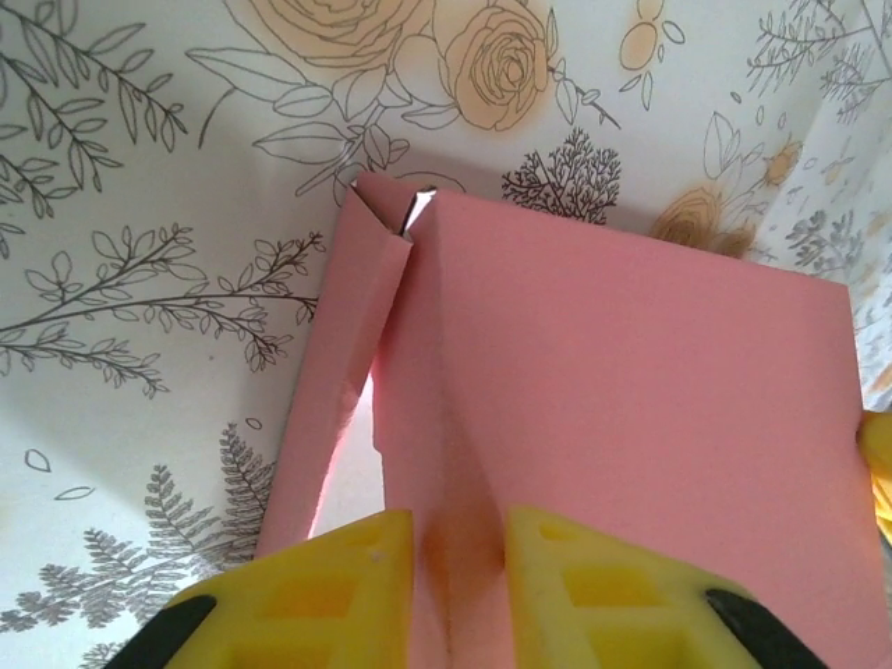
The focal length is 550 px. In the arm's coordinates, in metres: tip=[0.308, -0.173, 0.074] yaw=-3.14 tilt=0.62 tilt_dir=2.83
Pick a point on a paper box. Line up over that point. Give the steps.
Paper box: pixel (658, 393)
Spot straight below the gripper: (461, 534)
Gap right in the picture: about 0.066 m
Gap up in the picture: about -0.009 m, after correcting for the viewing angle (in raw pixels, the point is above the landing spot)
Picture right, in the arm's axes = (cos(yaw), sin(yaw)) = (cos(-3.14), sin(-3.14)) = (-1.000, -0.002)
Picture up, in the arm's axes = (-sin(yaw), cos(yaw)) = (0.002, -1.000)
Move = gap right * picture right + gap up * picture up = 0.066 * (-1.000, -0.002) + (-0.009) * (0.002, -1.000) = (-0.066, 0.009) m
Goal = tip + move = (0.308, -0.173) + (-0.066, 0.009) = (0.242, -0.164) m
Length of the move = sqrt((-0.066)^2 + 0.009^2) = 0.067 m
Already lined up (within 0.02 m)? 0.067 >= 0.02, so no
